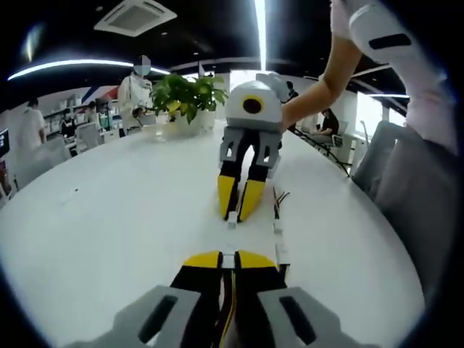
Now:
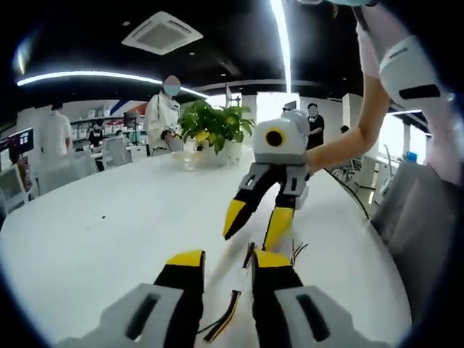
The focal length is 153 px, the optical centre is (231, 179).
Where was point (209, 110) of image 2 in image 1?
[180, 81]
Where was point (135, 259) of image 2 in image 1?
[108, 222]
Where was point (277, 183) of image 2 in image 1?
[251, 146]
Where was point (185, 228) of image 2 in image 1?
[159, 187]
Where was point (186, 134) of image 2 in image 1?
[158, 108]
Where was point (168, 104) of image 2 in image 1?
[140, 84]
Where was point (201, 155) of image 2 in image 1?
[173, 126]
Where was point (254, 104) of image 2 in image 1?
[227, 81]
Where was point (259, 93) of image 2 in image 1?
[232, 71]
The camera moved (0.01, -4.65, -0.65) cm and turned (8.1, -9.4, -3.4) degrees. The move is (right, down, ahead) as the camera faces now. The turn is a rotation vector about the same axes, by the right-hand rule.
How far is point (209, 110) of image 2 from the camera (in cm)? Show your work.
Match in image 1: (180, 81)
Lens distortion: too large to triangulate
Depth ≈ 62.6 cm
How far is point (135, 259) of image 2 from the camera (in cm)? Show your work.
Match in image 1: (108, 222)
Lens distortion: too large to triangulate
Depth ≈ 16.8 cm
